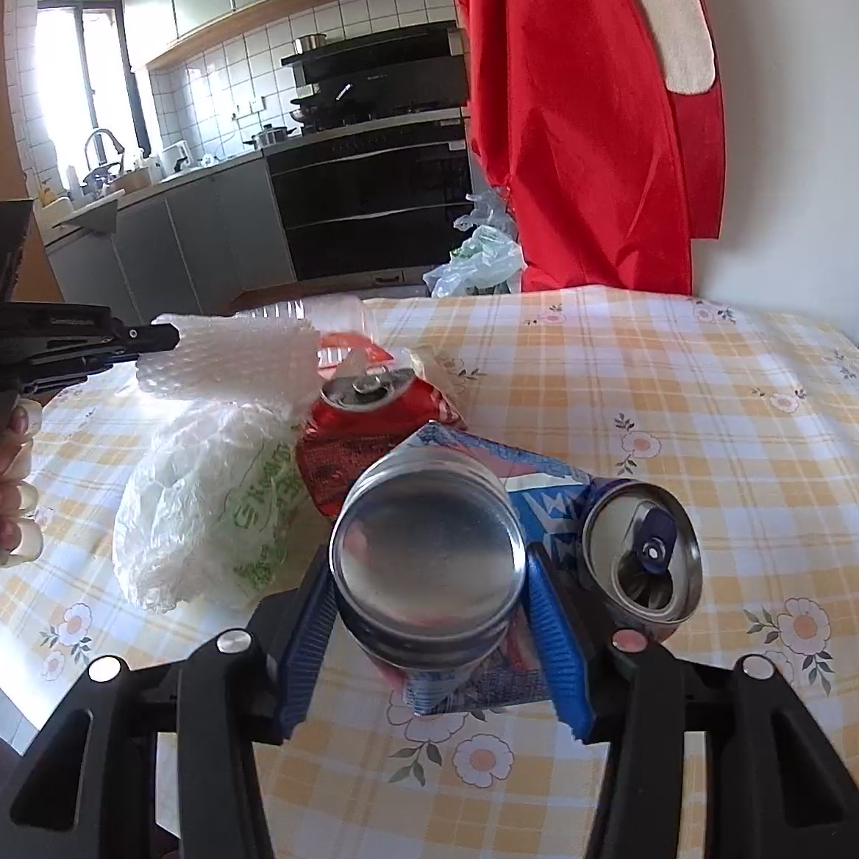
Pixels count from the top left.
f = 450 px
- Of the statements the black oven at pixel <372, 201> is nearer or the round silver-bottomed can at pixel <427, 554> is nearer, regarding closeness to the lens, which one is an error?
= the black oven is nearer
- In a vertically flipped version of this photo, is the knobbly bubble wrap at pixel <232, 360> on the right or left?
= left
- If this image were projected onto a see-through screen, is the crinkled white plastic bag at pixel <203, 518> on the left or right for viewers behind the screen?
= right
